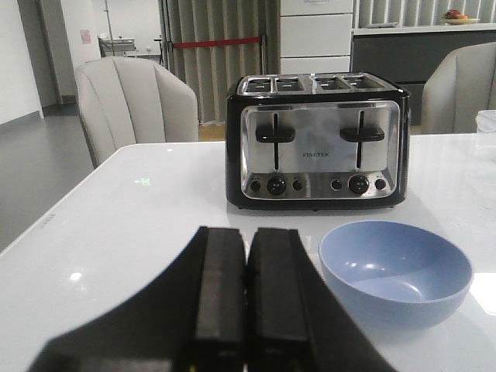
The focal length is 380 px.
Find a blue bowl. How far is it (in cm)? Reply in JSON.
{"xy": [395, 274], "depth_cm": 40.6}
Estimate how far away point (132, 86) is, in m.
1.557
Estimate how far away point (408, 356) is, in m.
0.322
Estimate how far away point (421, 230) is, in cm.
40.2
